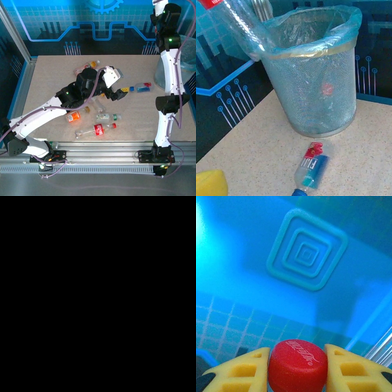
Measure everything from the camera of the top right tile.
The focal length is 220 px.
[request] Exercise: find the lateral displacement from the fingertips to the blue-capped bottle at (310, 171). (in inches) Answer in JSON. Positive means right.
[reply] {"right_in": -1.4}
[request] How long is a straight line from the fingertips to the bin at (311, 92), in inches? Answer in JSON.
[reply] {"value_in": 17.0}
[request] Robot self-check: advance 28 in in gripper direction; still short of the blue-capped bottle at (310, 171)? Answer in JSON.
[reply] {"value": false}
